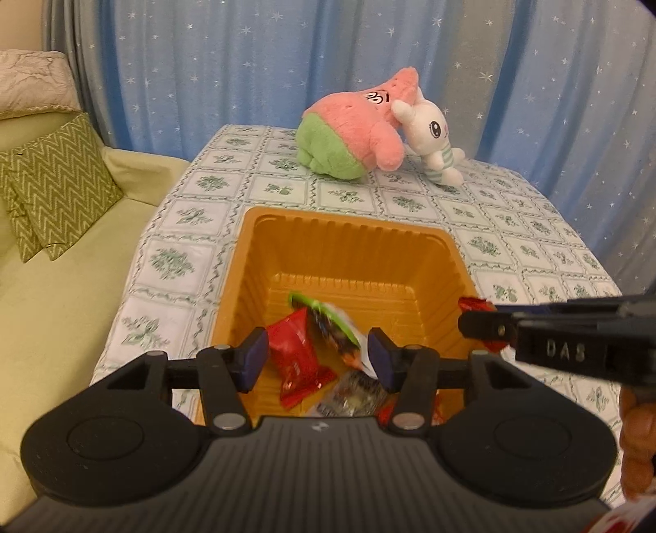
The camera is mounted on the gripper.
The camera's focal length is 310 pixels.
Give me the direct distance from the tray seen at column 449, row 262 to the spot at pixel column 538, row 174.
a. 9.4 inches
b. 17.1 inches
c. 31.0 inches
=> c
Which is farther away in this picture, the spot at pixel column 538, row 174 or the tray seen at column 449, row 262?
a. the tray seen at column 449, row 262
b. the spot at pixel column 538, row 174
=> b
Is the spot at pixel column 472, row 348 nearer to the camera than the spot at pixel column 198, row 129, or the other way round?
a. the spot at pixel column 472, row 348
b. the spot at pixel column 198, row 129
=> a
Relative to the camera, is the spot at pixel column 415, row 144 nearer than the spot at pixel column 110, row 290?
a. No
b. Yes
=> b
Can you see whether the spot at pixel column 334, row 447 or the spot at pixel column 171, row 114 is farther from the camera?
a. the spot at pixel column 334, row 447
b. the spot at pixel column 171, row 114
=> b
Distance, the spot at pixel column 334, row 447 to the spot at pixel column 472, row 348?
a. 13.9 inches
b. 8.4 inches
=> b
